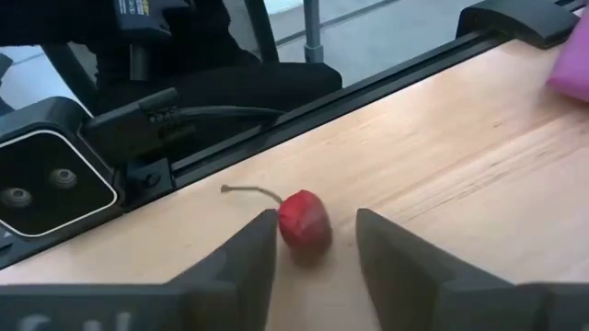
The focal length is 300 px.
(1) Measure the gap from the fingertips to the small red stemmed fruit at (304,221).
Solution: approximately 0.9 centimeters
